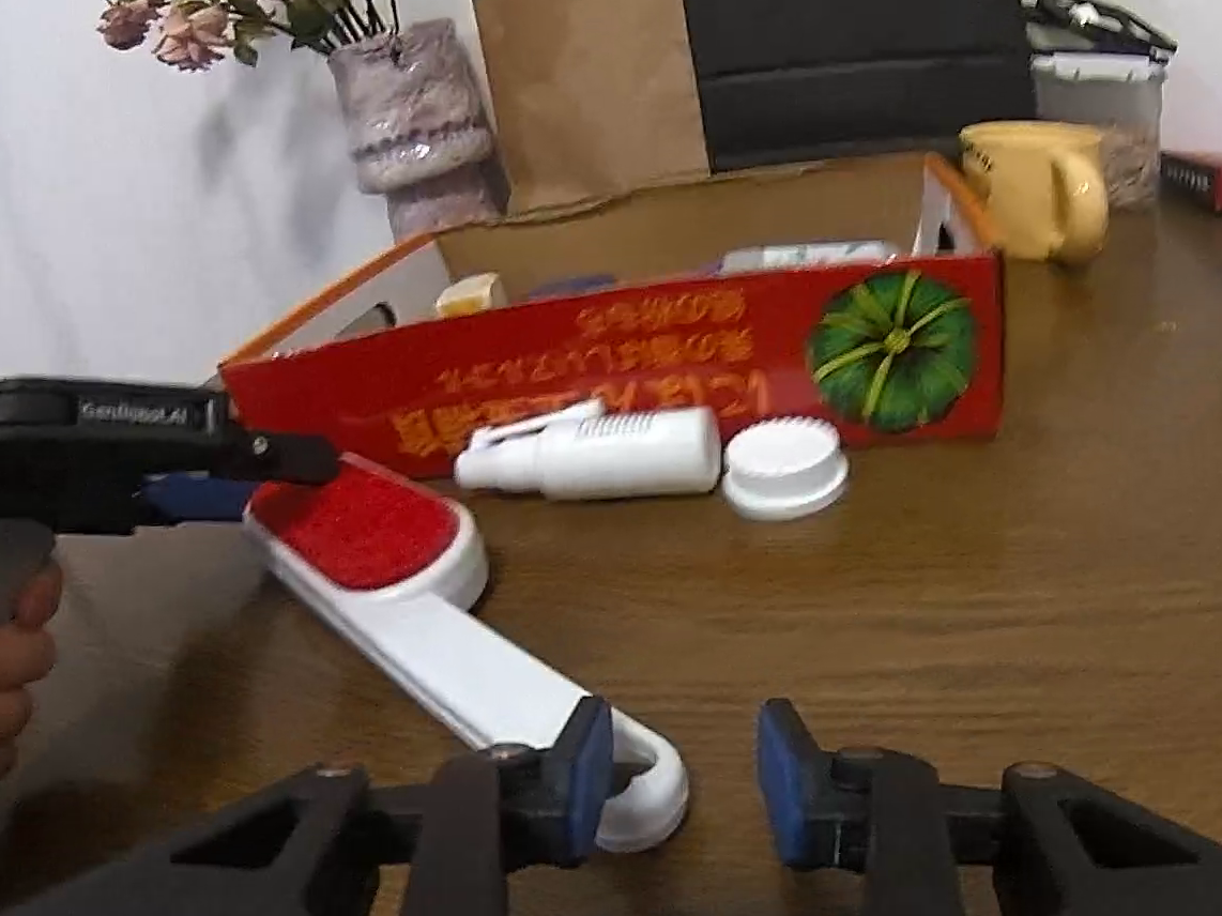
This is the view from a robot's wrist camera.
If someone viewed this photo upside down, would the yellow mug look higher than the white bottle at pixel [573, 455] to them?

no

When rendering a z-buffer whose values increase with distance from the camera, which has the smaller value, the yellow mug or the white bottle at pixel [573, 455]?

the white bottle

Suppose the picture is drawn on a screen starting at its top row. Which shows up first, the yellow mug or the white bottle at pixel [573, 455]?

the yellow mug

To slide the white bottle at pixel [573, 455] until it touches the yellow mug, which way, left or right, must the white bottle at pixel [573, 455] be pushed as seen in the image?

right

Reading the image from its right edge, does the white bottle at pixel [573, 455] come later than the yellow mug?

yes

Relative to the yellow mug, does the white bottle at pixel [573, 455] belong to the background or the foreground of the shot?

the foreground

